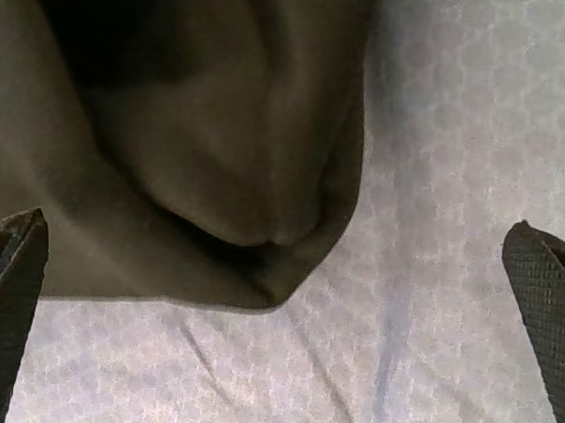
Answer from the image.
The z-distance from the camera to point column 193, row 53 is 5 inches.
The estimated distance from point column 518, row 29 to point column 36, row 7 is 4 inches.
The range from the camera to point column 518, row 29 is 6 inches.
Between point column 36, row 7 and point column 251, row 322, the one lying at greater depth is point column 251, row 322.
Point column 133, row 98 is at a depth of 5 inches.
The camera is separated from point column 211, row 242 by 6 inches.
